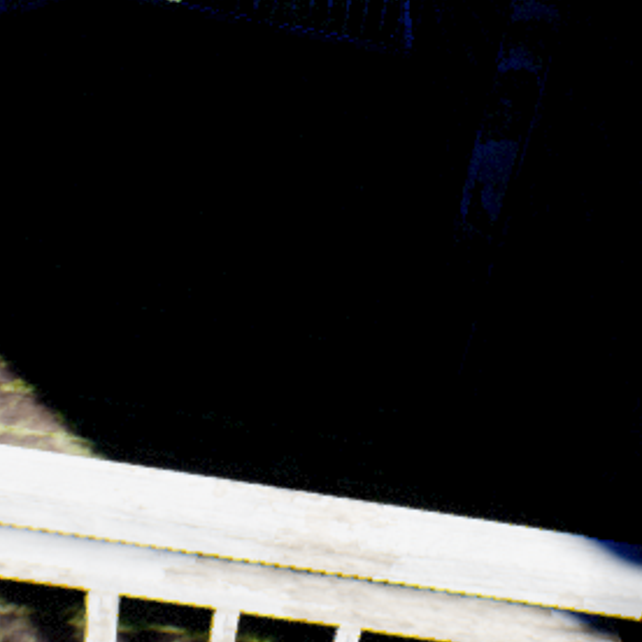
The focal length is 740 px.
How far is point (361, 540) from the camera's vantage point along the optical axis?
4.94ft

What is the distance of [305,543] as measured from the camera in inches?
59.8

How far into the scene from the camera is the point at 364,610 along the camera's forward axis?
163 cm

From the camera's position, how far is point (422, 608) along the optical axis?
165 centimetres

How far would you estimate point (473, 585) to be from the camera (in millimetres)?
1558

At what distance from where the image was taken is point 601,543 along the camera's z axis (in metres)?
1.58

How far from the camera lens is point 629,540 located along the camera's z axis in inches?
65.3
